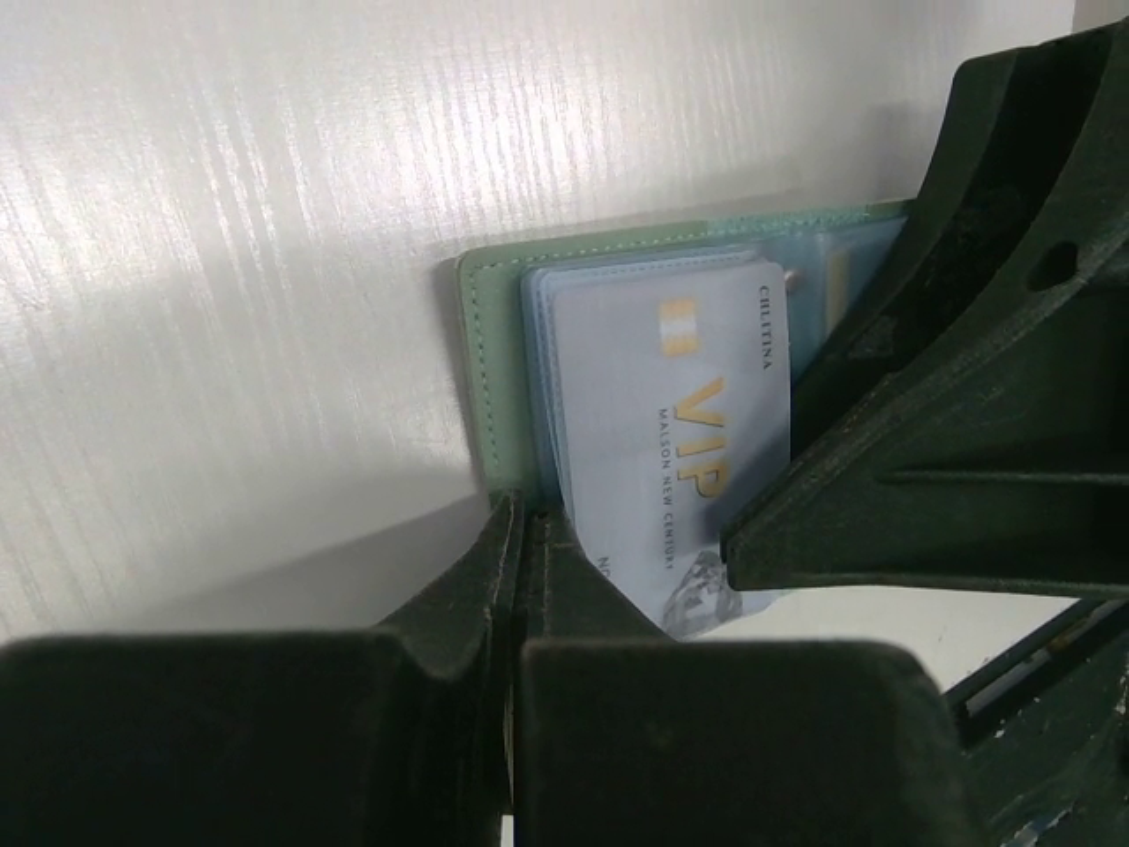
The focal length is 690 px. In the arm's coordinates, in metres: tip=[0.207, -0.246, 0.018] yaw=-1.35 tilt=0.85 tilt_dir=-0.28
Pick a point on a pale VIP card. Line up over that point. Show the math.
Pale VIP card: pixel (676, 396)
Where the gripper would land: (528, 512)
Offset right in the picture ~ 0.021 m
Offset up in the picture ~ 0.027 m
Picture right, in the arm's axes = (cos(yaw), sin(yaw)) = (cos(-1.35), sin(-1.35)) = (0.219, -0.976)
Picture up, in the arm's axes = (-sin(yaw), cos(yaw)) = (0.976, 0.219)
Move = offset right * picture right + offset up * picture up = 0.021 * (0.219, -0.976) + 0.027 * (0.976, 0.219) = (0.031, -0.015) m
Target = tip + move = (0.207, -0.246) + (0.031, -0.015) = (0.238, -0.261) m
Length of the move = sqrt(0.031**2 + (-0.015)**2) = 0.034 m
Already lined up (within 0.02 m)? 0.034 >= 0.02, so no
